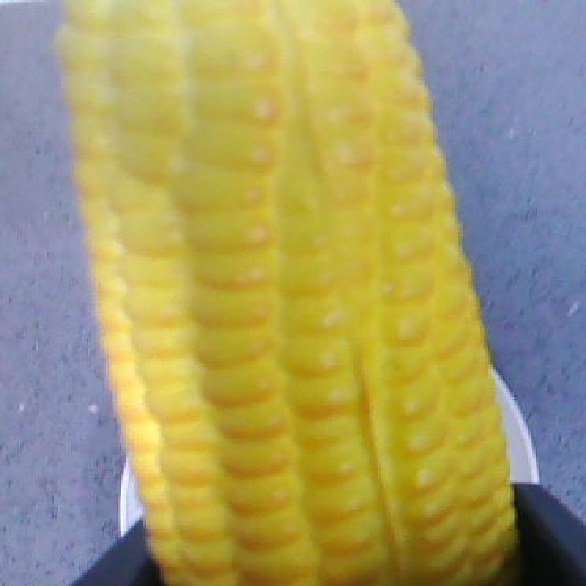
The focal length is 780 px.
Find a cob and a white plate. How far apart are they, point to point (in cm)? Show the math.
Cob: at (293, 331), depth ≈ 8.4 cm
White plate: at (520, 456), depth ≈ 35.0 cm
Difference in the image plane ≈ 9.9 cm
Depth difference = 35.0 − 8.4 = 26.6 cm
Total distance = √(difference in the image plane² + depth difference²) = √(9.9² + 26.6²) = 28.4 cm
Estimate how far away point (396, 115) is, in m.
0.09
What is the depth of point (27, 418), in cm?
41.6
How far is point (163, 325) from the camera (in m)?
0.08
